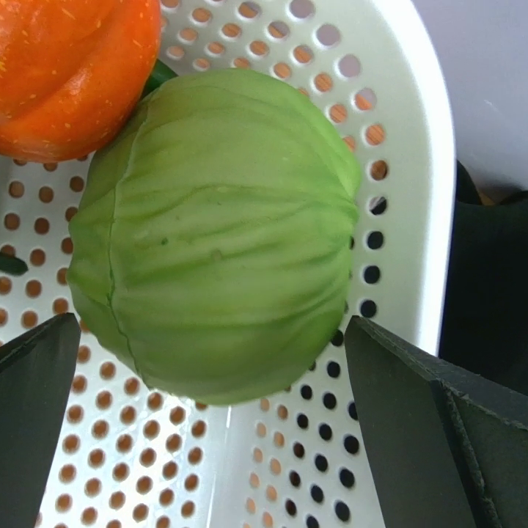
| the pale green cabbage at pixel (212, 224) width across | 7.4 centimetres |
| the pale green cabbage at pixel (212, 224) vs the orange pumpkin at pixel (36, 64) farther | The pale green cabbage |
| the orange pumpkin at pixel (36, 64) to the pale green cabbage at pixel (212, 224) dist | 4.7 centimetres |
